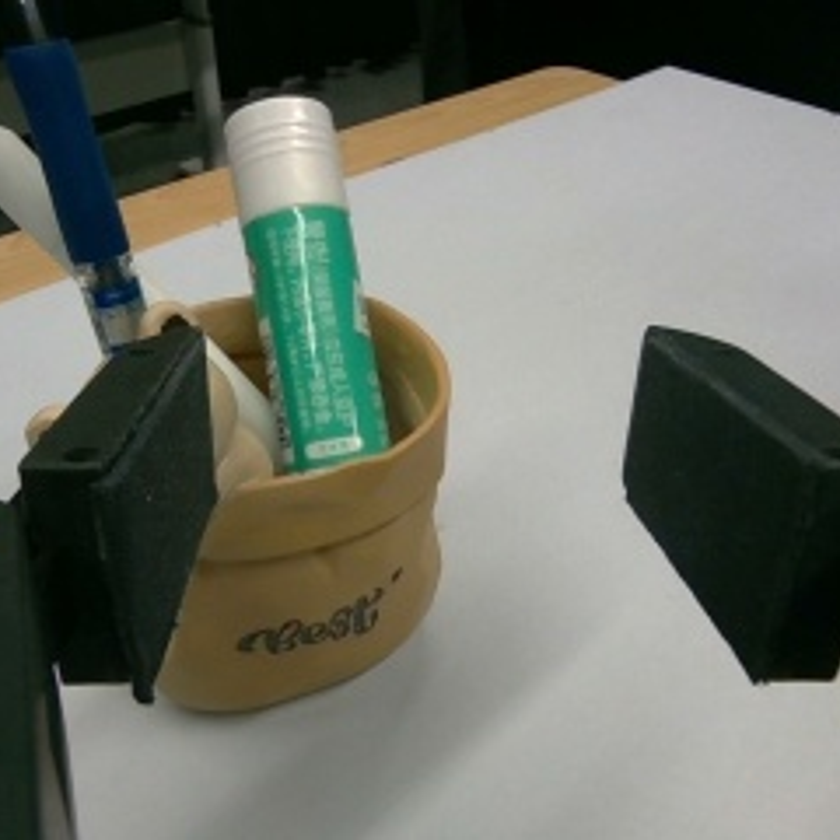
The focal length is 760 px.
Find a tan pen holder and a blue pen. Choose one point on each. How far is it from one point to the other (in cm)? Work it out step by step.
Tan pen holder: at (313, 586), depth ≈ 15.9 cm
Blue pen: at (40, 61), depth ≈ 13.0 cm
Gap across the image ≈ 10.6 cm
Depth gap = 15.9 - 13.0 = 2.9 cm
Straight-line distance = √(gap across the image² + depth gap²) = √(10.6² + 2.9²) = 11.0 cm
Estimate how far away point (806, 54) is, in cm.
84.7
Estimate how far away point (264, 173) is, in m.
0.17
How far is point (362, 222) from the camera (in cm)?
38.3
